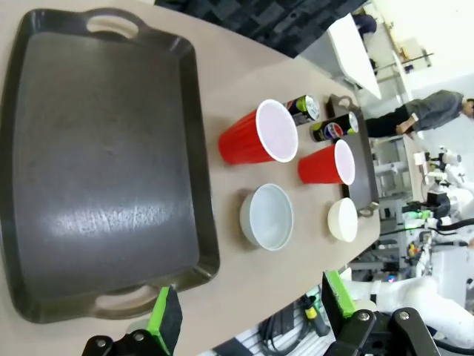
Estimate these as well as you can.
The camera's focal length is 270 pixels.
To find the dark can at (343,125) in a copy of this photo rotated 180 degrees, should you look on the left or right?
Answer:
left
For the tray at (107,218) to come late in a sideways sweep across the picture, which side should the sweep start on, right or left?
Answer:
right
